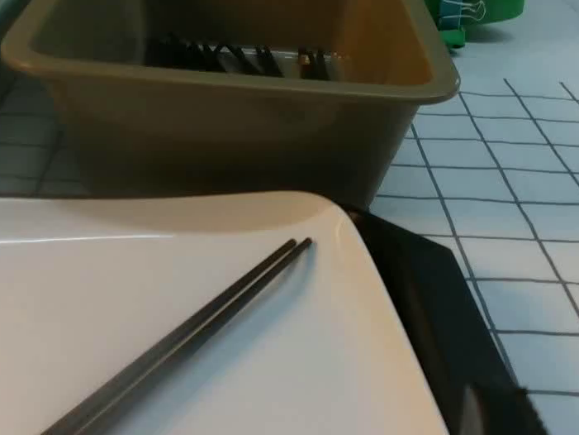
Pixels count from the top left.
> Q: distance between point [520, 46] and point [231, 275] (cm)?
45.0 centimetres
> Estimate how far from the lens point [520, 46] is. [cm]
69.3 centimetres
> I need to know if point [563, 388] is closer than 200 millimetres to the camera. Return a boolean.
False
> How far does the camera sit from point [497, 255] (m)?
0.413 metres
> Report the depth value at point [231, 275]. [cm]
36.1 centimetres
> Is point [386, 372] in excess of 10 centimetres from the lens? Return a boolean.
True
